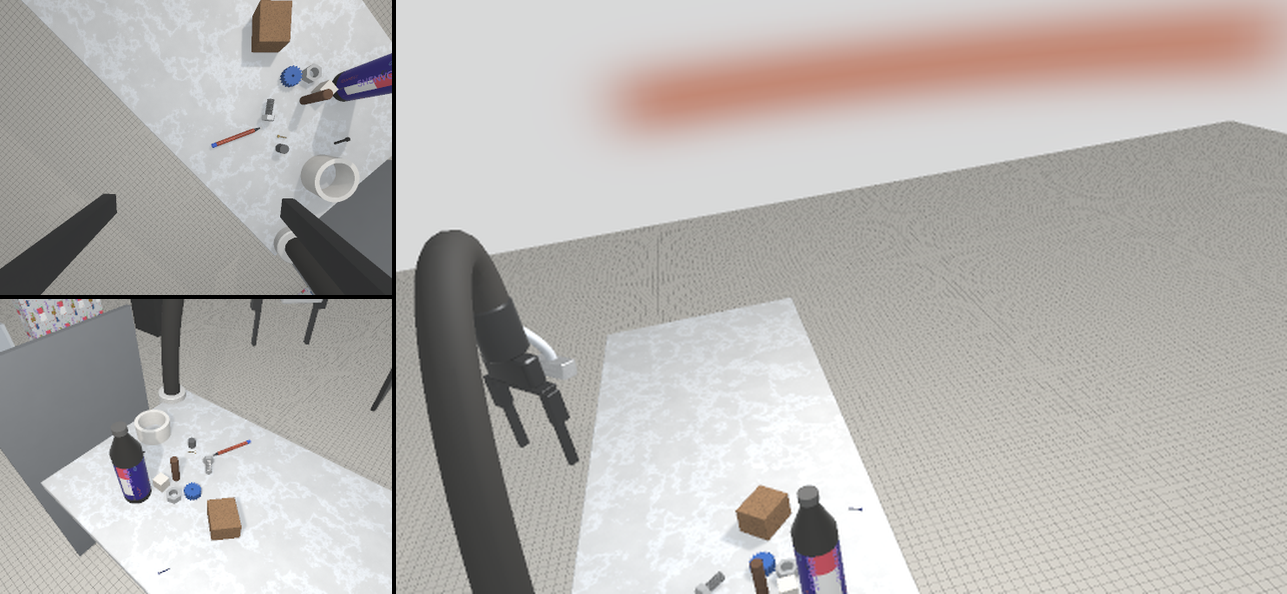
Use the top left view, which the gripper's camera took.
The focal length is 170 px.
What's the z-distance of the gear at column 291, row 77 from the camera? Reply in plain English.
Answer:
The range from the camera to the gear at column 291, row 77 is 34.6 cm.
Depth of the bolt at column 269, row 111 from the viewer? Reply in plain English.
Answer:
The estimated depth of the bolt at column 269, row 111 from the camera is 35.3 cm.
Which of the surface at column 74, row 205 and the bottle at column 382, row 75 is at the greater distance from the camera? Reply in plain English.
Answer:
Of the surface at column 74, row 205 and the bottle at column 382, row 75, the camera is farther from the surface at column 74, row 205.
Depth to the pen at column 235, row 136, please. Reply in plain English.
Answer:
The pen at column 235, row 136 appears at a camera distance of 36.7 cm.
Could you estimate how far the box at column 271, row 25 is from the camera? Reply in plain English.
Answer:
The box at column 271, row 25 has a depth from the camera of 30.6 cm.
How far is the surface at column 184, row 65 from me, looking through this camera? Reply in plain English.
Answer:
From the lens, the surface at column 184, row 65 is about 36.0 cm away.
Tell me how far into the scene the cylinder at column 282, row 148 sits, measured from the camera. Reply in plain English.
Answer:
The cylinder at column 282, row 148 is at a depth of 35.7 cm.
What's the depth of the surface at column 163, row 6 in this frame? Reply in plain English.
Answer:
In camera coordinates, the surface at column 163, row 6 has a depth of 34.7 cm.
